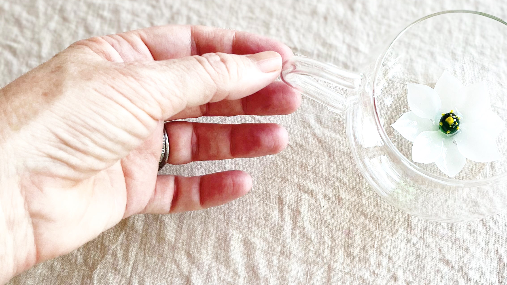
<question>I'd like to know the distance between the clear glass cup at (425,65) and the glass cup handle at (322,82). Measure in cm.</question>
<answer>About 4.6 cm</answer>
<question>Looking at the picture, what's the actual width of the glass cup handle at (322,82) (cm)?</question>
<answer>About 1.7 cm</answer>
<question>What distance is the glass cup rim at (453,179) from the camera at (cm)?</question>
<answer>About 39.6 cm</answer>
<question>Can the hand, opened 3 cm, get around the white glass lotus flower at (450,124)?</question>
<answer>No</answer>
<question>what's the real distance the white glass lotus flower at (450,124) to the glass cup rim at (453,179)
Measure in cm.</question>
<answer>About 3.2 cm</answer>
